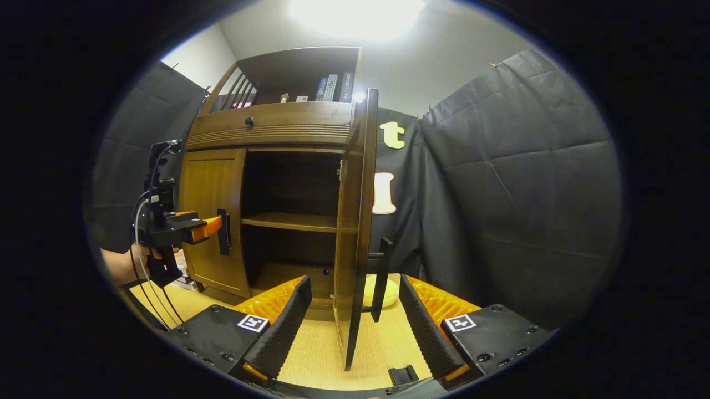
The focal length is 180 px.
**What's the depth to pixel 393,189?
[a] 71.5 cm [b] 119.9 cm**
b

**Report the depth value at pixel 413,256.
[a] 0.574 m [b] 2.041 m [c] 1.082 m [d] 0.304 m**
c

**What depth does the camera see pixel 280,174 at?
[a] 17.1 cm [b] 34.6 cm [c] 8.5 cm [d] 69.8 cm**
d

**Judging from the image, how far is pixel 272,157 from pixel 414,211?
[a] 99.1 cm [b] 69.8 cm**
a

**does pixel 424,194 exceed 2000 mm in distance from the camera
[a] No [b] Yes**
a

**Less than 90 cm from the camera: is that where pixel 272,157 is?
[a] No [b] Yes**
b

